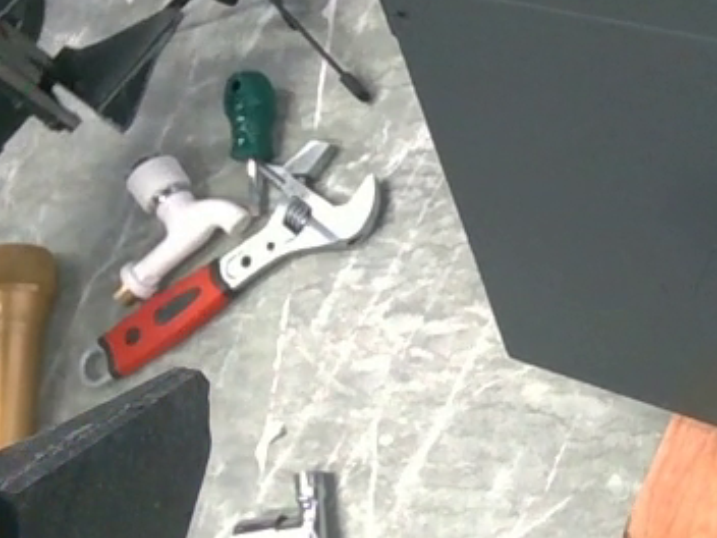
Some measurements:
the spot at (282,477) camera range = 57.9 cm
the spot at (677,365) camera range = 40.1 cm
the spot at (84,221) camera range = 68.9 cm
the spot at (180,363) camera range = 63.0 cm
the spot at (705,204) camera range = 28.6 cm
